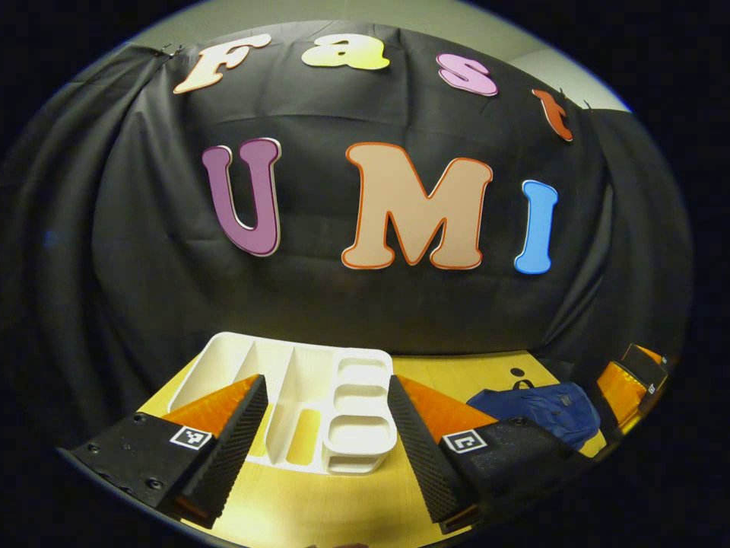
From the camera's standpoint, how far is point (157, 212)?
0.468m

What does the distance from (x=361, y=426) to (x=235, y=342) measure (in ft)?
1.055

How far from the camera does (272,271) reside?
56.5 centimetres

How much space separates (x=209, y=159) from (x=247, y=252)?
29.4 cm

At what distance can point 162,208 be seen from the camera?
0.471 metres

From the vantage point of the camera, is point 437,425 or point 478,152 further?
point 478,152

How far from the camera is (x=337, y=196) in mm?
499

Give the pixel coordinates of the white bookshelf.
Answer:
(321, 408)

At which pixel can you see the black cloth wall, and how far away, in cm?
(318, 304), 60.1 cm

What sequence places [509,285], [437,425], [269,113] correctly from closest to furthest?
[437,425]
[269,113]
[509,285]

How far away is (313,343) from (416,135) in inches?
26.13

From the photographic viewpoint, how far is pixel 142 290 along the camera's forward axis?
1.585 ft

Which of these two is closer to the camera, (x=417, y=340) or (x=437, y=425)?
(x=437, y=425)

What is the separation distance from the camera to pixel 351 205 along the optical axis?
1.662 ft

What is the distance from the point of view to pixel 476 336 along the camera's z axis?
66.0cm

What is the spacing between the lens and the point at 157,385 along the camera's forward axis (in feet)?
1.762

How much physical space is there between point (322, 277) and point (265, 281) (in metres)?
0.150

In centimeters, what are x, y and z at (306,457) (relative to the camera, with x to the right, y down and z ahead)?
(-9.7, 40.0, 33.1)

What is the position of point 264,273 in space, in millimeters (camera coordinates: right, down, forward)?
(-250, -2, 569)
